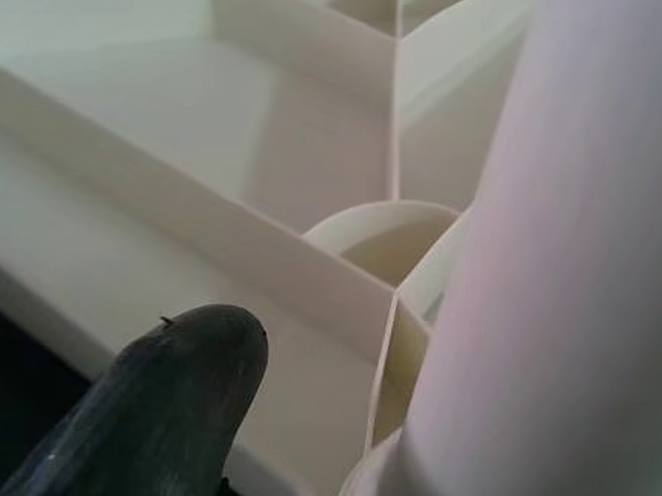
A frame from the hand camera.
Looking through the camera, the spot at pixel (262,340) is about 90 mm away.
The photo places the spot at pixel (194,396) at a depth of 72 mm.
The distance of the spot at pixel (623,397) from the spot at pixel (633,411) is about 2 mm.
